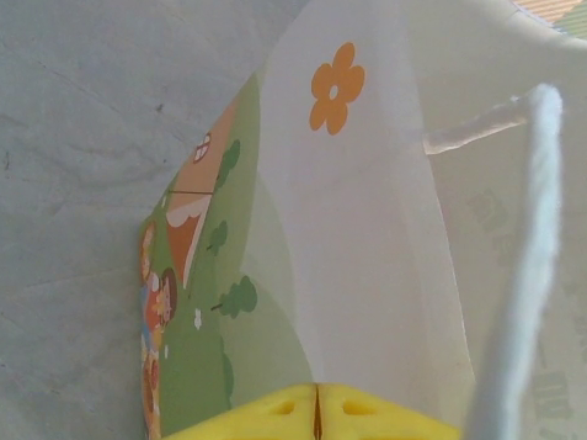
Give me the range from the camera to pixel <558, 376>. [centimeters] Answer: about 20.9 cm
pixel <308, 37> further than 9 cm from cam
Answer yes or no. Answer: yes
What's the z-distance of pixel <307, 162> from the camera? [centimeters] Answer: about 14.8 cm
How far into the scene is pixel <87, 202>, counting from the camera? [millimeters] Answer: about 332 mm
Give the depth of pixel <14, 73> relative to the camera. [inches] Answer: about 13.3 in
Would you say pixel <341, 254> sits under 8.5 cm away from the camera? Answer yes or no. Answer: no
